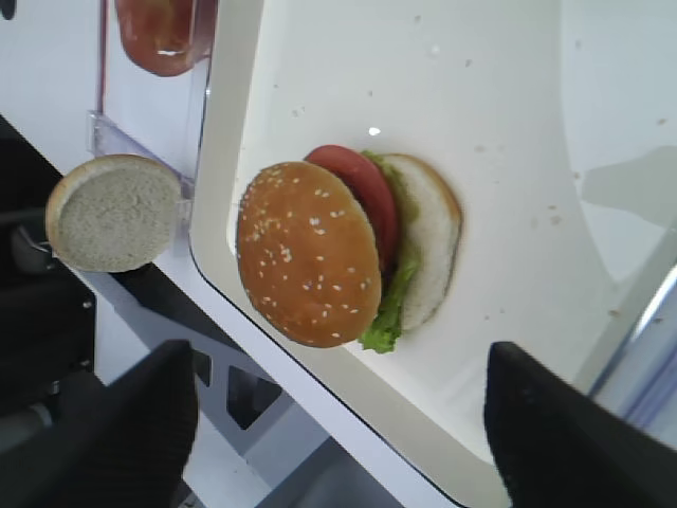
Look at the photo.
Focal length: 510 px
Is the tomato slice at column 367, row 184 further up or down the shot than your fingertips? up
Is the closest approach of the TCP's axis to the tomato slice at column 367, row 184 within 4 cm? yes
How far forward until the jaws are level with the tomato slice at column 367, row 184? 11.9 cm
